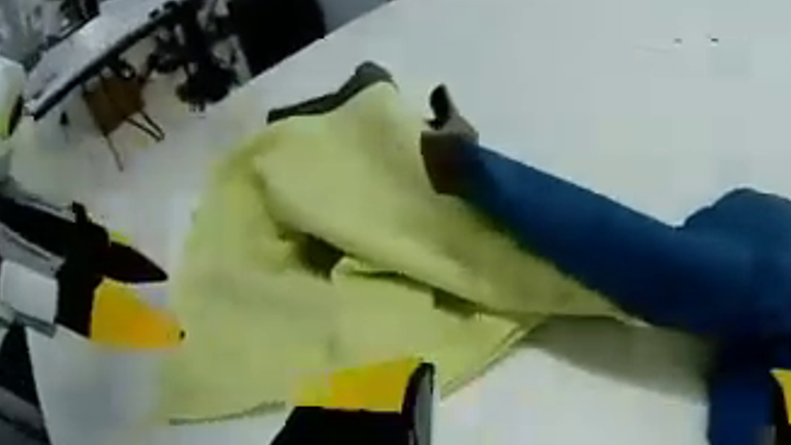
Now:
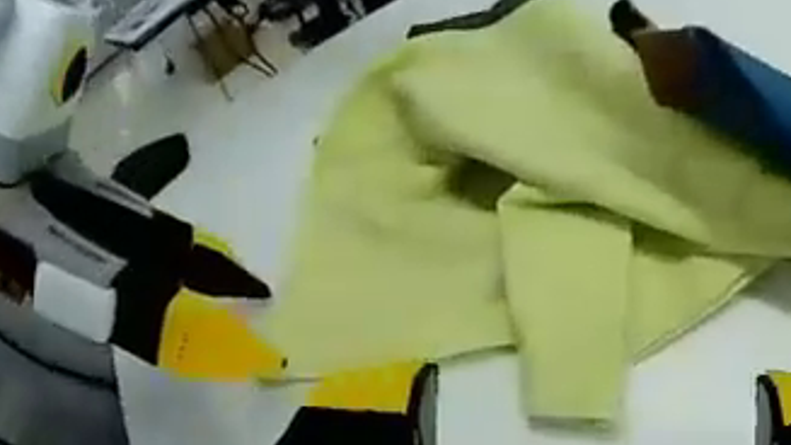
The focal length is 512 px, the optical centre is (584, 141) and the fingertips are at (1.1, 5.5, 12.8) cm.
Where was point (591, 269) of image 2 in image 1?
[401, 328]
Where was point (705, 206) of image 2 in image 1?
[484, 275]
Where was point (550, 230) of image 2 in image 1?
[371, 296]
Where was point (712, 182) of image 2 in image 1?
[487, 255]
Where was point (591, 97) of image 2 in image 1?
[401, 182]
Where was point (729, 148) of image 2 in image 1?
[494, 229]
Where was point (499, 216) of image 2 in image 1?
[333, 284]
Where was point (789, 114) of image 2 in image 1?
[535, 201]
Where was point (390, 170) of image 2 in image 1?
[251, 244]
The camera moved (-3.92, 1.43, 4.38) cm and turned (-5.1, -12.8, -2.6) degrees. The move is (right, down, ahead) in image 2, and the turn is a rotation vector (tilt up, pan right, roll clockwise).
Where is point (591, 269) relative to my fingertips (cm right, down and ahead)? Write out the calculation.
Match in image 1: (401, 328)
Lens distortion: too large to triangulate
Estimated depth ≈ 18.6 cm
Right of the camera ≈ 0.2 cm
Down from the camera ≈ 4.8 cm
Offset = (right, down, depth) - fingertips = (0.2, 4.8, 18.6) - (1.1, 5.5, 12.8) = (-0.9, -0.7, 5.8) cm
Is that point where the fingertips would close? no
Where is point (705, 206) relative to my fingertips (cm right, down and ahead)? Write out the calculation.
Match in image 1: (484, 275)
Lens distortion: small
With the camera's turn undone = (484, 275) rotated by (5.1, 12.8, 2.6) degrees = (596, 223)
Disparity in x = 596 - 705 = -109 px
Pixels from centre = 596 - 584 = 12 px
Depth = (focal length · move right - pixels from centre · move ahead) / disparity = (512 · (-3.92) - 12 · 4.38) / (-109) = (-2007.04 - 52.56) / (-109) = -2059.6 / (-109) = 18.9 cm
Right of the camera ≈ 4.6 cm
Down from the camera ≈ 2.5 cm
Offset = (right, down, depth) - fingertips = (4.6, 2.5, 18.9) - (1.1, 5.5, 12.8) = (3.5, -3.0, 6.1) cm
Is that point where the fingertips would close? no
